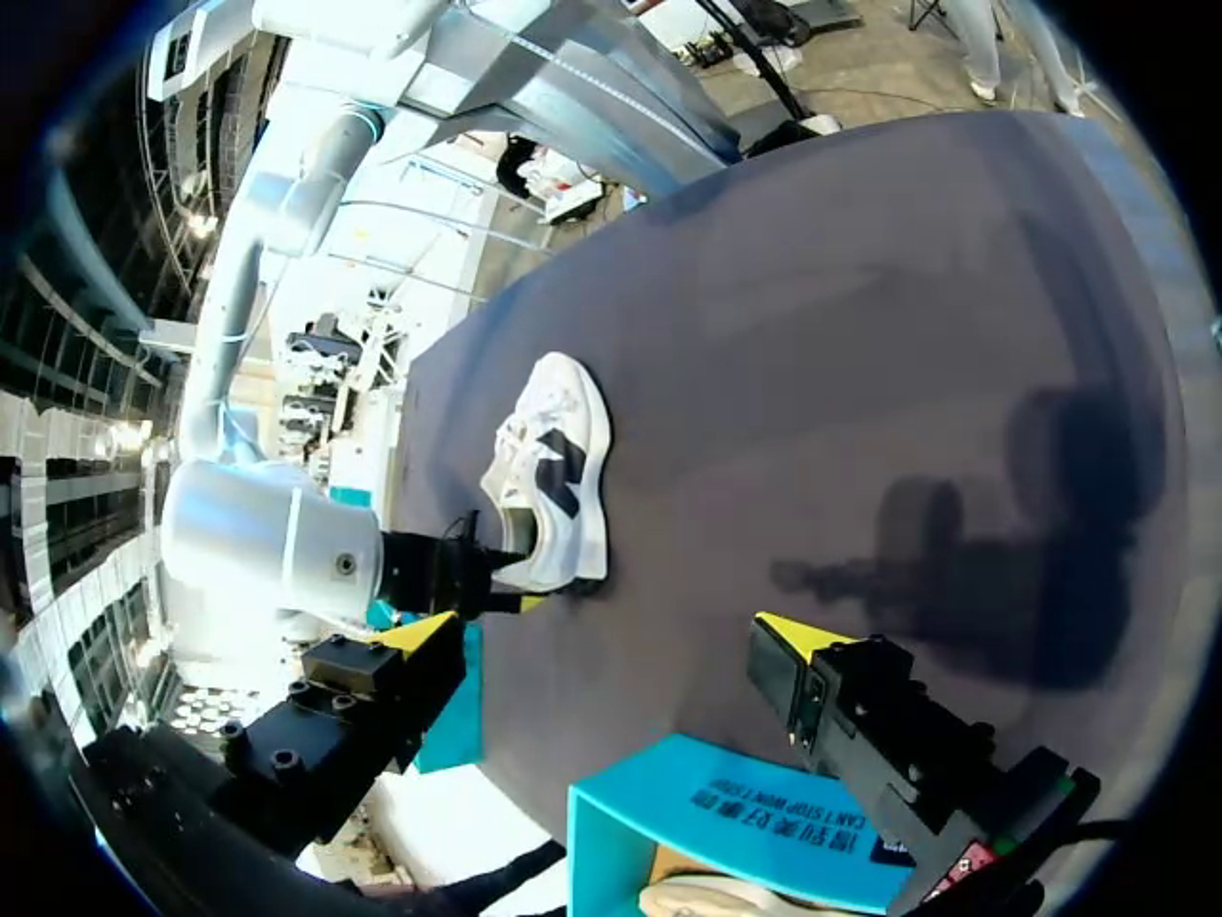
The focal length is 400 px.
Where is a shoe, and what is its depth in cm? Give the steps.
Location: (550, 469)
Edge pixels: (486, 471), (602, 474)
Apparent size = √((602 - 486)² + (474 - 471)²) = 116 px
Actual size ≈ 13.1 cm
Depth = focal length × actual size / apparent size = 400 × 13.1 / 116 = 45.2 cm
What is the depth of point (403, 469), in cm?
106.3
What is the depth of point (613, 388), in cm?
47.8
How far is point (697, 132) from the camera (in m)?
0.623
